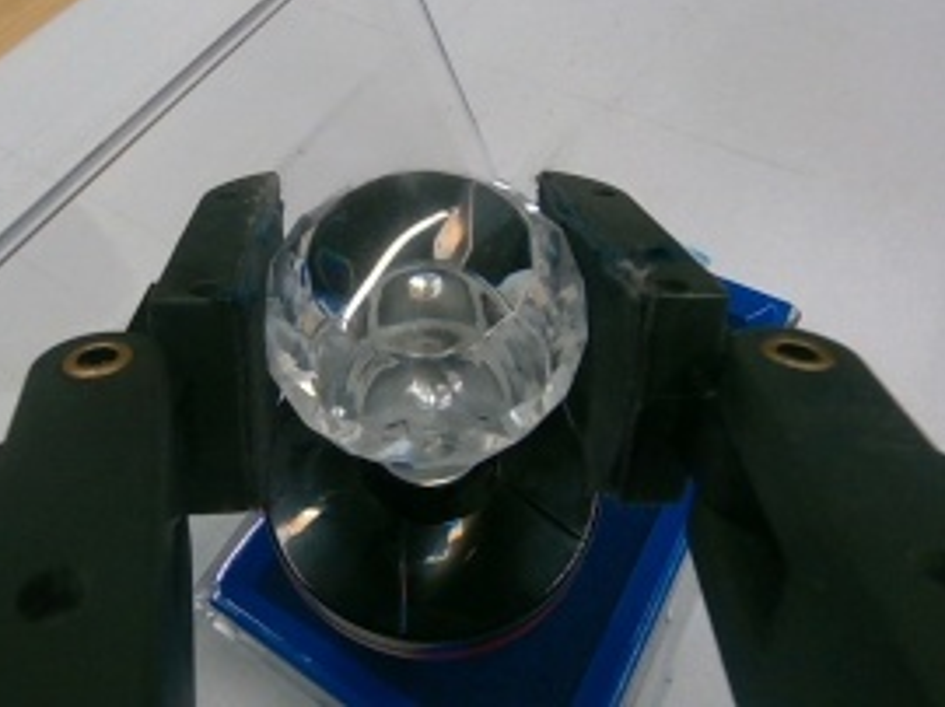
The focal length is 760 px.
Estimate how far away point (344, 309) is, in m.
0.089
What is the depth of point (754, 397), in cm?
7.2
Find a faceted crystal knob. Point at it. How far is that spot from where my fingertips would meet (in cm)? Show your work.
Where the fingertips would meet: pixel (405, 255), depth ≈ 10.8 cm
Faceted crystal knob: pixel (425, 281), depth ≈ 9.0 cm
Ahead = object depth − fingertip depth = 9.0 − 10.8 = -1.8 cm
Right of the fingertips ≈ 0.2 cm
Down from the fingertips ≈ 0.4 cm
Total distance = √(ahead² + right² + down²) = √((-1.8)² + 0.2² + 0.4²) = 1.9 cm
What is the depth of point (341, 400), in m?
0.086
